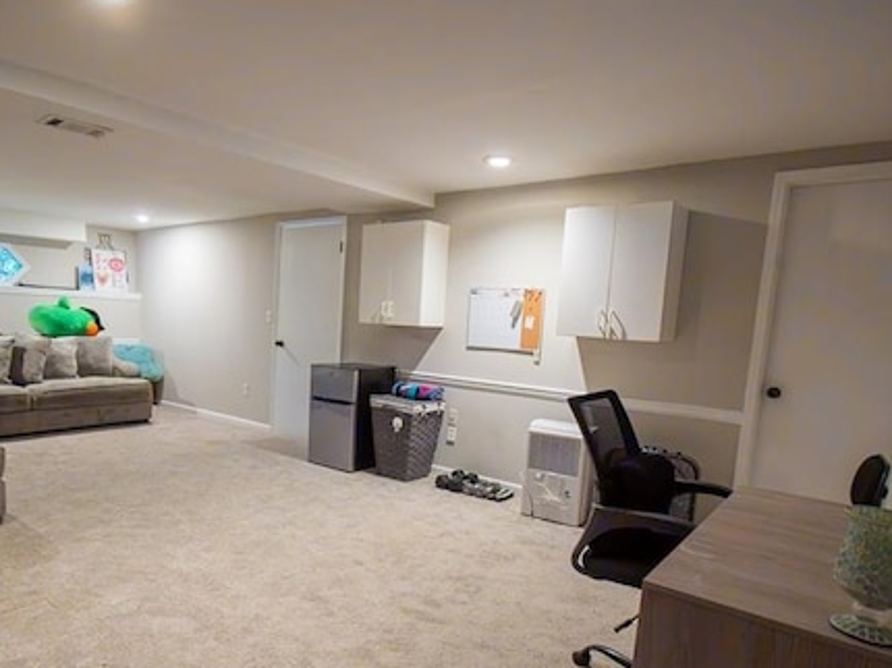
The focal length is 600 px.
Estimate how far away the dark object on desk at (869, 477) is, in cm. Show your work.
Opposite edges: (873, 453), (873, 507)
Actual size ≈ 16.5 cm
Apparent size = 507 − 453 = 54 px
Depth = focal length × actual size ÷ apparent size = 600 × 16.5 ÷ 54 = 183.3 cm
